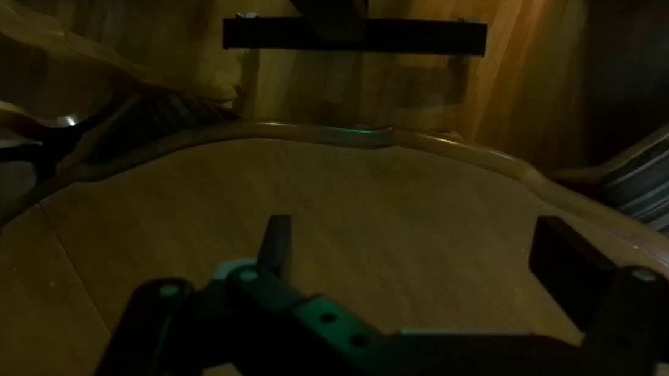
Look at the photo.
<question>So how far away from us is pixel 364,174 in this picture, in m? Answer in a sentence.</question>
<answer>The distance between the lens and pixel 364,174 is 0.418 metres.</answer>
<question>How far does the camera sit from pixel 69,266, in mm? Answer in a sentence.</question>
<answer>In camera coordinates, pixel 69,266 has a depth of 486 millimetres.</answer>
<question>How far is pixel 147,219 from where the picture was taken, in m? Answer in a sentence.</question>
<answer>In this image, the depth of pixel 147,219 is roughly 0.463 metres.</answer>
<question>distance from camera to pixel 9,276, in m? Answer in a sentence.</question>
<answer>Seen from the camera, pixel 9,276 lies at a depth of 0.500 metres.</answer>
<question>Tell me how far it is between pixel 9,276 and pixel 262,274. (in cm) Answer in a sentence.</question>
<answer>From pixel 9,276 to pixel 262,274 it is 52.6 centimetres.</answer>
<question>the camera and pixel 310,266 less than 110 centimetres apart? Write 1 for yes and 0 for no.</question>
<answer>1</answer>
